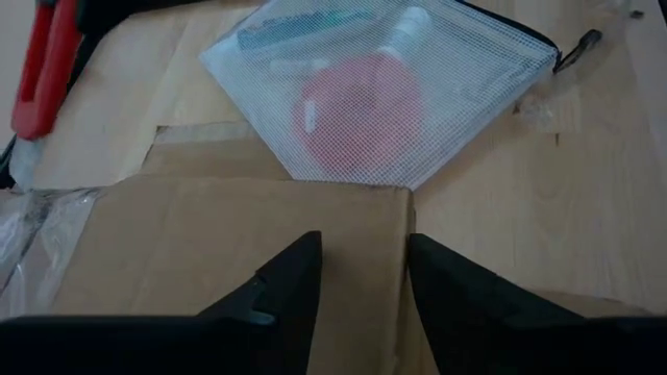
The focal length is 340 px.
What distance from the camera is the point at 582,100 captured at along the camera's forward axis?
0.28 m

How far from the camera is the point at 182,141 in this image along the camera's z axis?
0.39m

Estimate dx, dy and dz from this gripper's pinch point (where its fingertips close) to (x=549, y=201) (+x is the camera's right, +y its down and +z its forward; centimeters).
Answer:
(15.5, -1.1, 14.9)

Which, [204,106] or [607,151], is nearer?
[607,151]

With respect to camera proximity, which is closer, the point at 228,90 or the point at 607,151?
the point at 607,151

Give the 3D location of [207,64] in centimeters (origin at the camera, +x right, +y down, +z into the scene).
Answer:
(-16.3, -16.1, 42.7)

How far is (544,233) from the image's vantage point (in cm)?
25.1

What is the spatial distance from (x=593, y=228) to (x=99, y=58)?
67.0 centimetres

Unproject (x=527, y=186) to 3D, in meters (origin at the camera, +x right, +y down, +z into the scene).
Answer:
(0.153, -0.003, 0.268)

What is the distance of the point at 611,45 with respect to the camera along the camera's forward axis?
300 millimetres

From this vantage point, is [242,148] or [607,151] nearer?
[607,151]

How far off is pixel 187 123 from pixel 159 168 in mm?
63

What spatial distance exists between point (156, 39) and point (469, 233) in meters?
0.52

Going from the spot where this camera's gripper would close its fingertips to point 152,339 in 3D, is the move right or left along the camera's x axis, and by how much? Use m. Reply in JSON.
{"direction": "left", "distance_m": 0.029}

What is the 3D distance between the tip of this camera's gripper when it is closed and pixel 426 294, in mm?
26

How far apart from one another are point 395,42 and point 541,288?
0.27m

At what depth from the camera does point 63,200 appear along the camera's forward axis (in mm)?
389

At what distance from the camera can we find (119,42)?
0.53 metres

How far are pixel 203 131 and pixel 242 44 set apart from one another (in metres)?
0.12

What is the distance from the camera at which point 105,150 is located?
422 mm

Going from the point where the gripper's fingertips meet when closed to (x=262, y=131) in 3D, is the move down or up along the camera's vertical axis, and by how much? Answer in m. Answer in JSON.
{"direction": "up", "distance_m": 0.082}

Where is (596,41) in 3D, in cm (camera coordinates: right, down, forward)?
(23.9, -13.7, 30.6)

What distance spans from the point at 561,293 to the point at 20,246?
0.53m

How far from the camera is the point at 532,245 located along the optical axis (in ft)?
0.82

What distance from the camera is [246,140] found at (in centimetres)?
36.6
